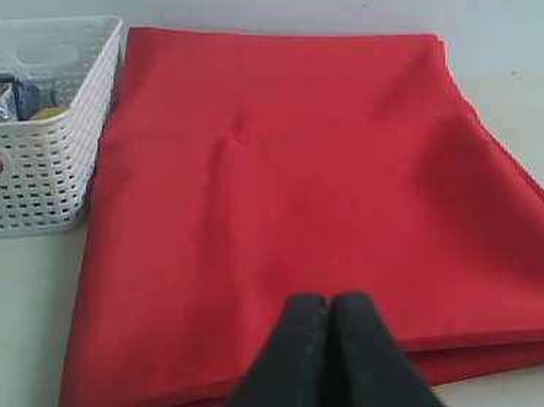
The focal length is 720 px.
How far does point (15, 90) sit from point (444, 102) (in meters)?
0.342

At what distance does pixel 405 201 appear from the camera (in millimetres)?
501

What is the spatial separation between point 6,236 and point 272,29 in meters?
0.301

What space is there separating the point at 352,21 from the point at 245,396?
1.996 feet

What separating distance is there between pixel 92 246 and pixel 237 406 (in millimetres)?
397

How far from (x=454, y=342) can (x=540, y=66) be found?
1.362ft

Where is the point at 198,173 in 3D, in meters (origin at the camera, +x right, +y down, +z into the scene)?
(-0.054, -0.022, 0.529)

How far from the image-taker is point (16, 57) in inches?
25.33

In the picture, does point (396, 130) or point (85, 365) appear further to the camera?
point (396, 130)

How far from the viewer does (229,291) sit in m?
0.424

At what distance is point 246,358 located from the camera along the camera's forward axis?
371mm

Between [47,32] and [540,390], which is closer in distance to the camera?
[540,390]

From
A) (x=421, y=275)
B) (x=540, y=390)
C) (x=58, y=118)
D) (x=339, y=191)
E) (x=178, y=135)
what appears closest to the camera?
(x=540, y=390)

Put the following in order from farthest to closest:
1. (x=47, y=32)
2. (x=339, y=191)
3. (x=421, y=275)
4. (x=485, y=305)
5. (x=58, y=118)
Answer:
(x=47, y=32), (x=339, y=191), (x=58, y=118), (x=421, y=275), (x=485, y=305)

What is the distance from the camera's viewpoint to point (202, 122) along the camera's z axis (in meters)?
0.585

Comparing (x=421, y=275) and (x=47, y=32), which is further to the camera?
(x=47, y=32)

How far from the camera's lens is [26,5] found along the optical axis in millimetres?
654

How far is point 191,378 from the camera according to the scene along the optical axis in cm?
36.3

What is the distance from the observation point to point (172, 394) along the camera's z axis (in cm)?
35.7

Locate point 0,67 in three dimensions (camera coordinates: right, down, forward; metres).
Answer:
(-0.238, -0.121, 0.647)

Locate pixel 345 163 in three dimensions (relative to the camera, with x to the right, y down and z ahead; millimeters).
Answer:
(56, -31, 545)

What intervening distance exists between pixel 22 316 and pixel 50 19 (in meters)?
0.300

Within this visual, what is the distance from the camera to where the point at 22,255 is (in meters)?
0.493
